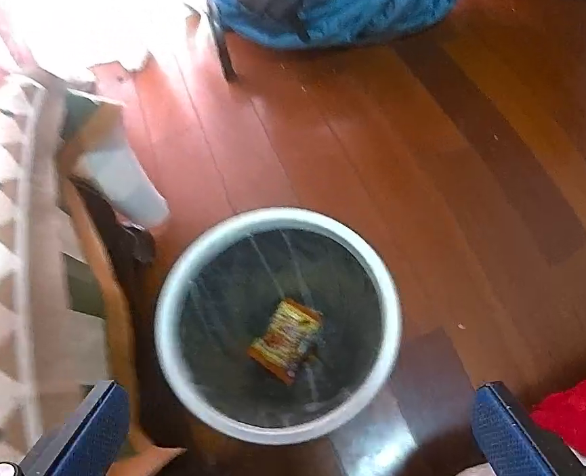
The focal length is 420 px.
If I'm looking through this camera, how far away is the single orange wrapper at pixel (286, 339)? Use a full sentence.
=> The image puts the single orange wrapper at pixel (286, 339) at a depth of 24.2 inches.
If I'm looking through this camera, how far away is the spot at pixel (254, 203)? Use a full sentence.
=> The image puts the spot at pixel (254, 203) at a depth of 31.0 inches.
If I'm looking through this camera, how far away is the spot at pixel (419, 107)? Use a full sentence.
=> The image puts the spot at pixel (419, 107) at a depth of 32.8 inches.
If I'm looking through this camera, how far away is the spot at pixel (388, 368)? Use a full sentence.
=> The image puts the spot at pixel (388, 368) at a depth of 14.9 inches.
If I'm looking through this camera, how far away is the spot at pixel (142, 47)? Use a full sentence.
=> The image puts the spot at pixel (142, 47) at a depth of 39.7 inches.
